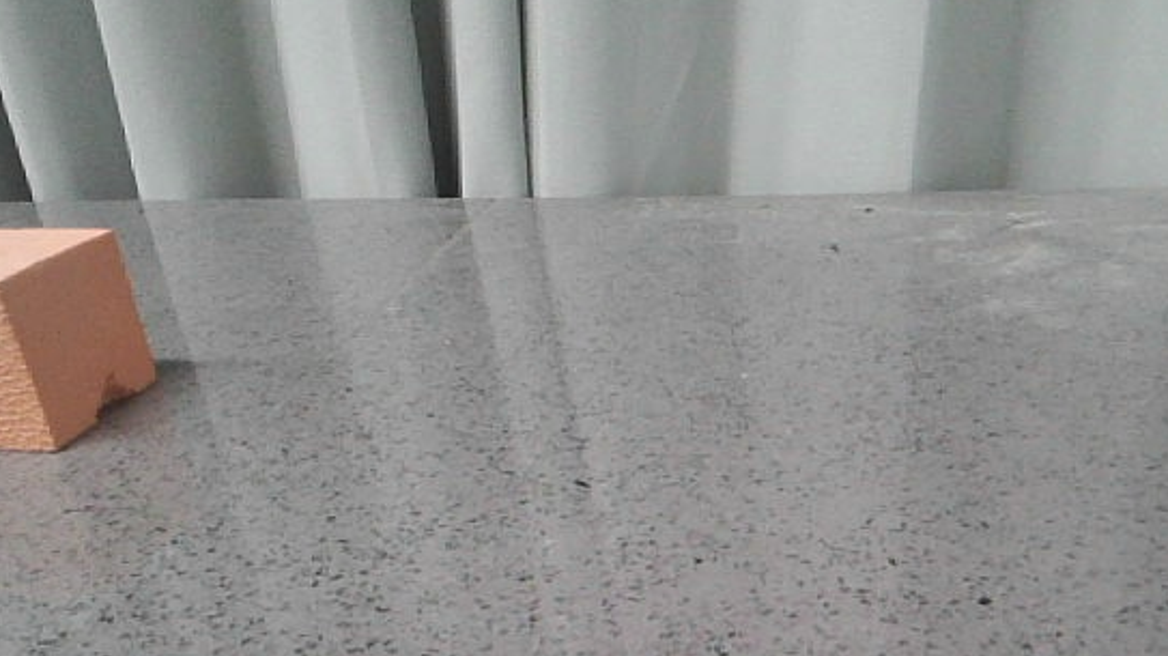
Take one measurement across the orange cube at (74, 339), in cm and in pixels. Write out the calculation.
Physical span ≈ 7.5 cm
Edges: (74, 229), (74, 439)
Span in the image = 439 - 229 = 210 px
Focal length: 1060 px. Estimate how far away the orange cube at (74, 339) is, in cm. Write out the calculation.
Depth = focal length × physical span / span in the image = 1060 × 7.5 / 210 = 37.9 cm
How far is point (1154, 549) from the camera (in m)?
0.28
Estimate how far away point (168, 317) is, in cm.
48.2
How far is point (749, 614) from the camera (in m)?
0.27
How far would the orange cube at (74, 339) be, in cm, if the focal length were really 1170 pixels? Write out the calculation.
Depth = focal length × physical span / span in the image = 1170 × 7.5 / 210 = 41.8 cm
